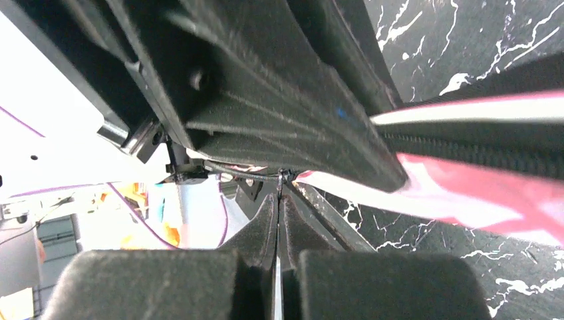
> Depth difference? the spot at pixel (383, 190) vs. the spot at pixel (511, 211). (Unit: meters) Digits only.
0.034
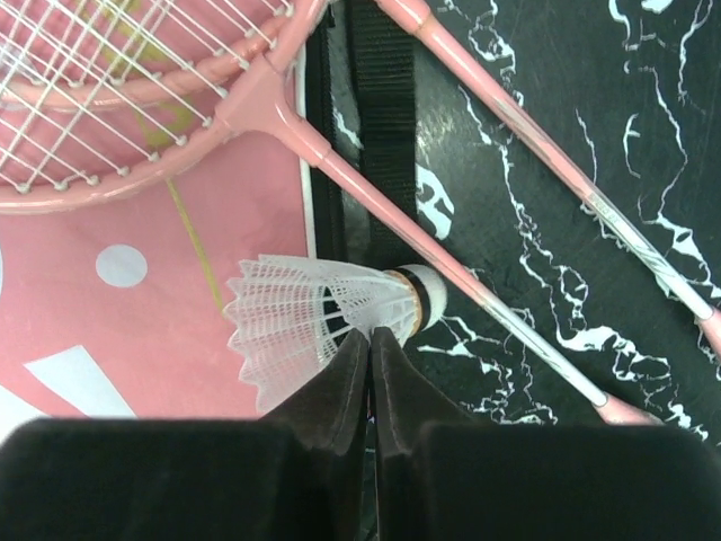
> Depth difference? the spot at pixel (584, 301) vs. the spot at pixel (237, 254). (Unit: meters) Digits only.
0.056
